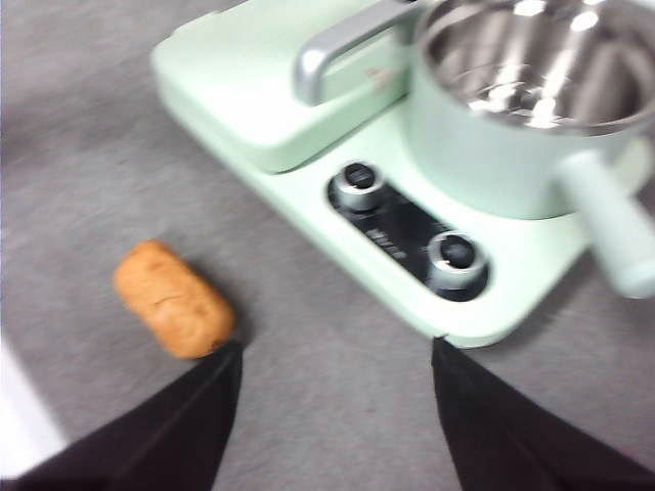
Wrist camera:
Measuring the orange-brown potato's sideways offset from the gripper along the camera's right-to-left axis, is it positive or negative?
positive
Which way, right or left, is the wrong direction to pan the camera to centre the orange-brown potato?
right
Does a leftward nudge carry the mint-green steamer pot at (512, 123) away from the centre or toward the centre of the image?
toward the centre
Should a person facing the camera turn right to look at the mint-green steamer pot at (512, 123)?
no
